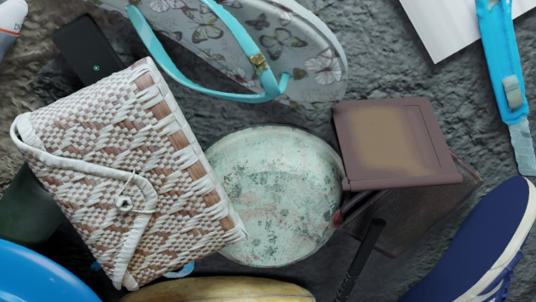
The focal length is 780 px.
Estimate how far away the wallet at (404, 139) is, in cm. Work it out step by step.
Edge pixels: (332, 108), (461, 182)
True size ≈ 12.1 cm
Size in pixels = √((461 − 332)² + (182 − 108)²) = 149 px
Distance = focal length × true size / size in pixels = 780 × 12.1 / 149 = 63.3 cm
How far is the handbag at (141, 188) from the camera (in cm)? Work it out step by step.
Edge pixels: (81, 88), (177, 269)
True size ≈ 16.5 cm
Size in pixels = √((177 − 81)² + (269 − 88)²) = 205 px
Distance = focal length × true size / size in pixels = 780 × 16.5 / 205 = 62.8 cm
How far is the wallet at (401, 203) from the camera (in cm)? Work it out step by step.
Edge pixels: (358, 240), (459, 157)
True size ≈ 11.9 cm
Size in pixels = √((459 − 358)² + (240 − 157)²) = 131 px
Distance = focal length × true size / size in pixels = 780 × 11.9 / 131 = 70.9 cm
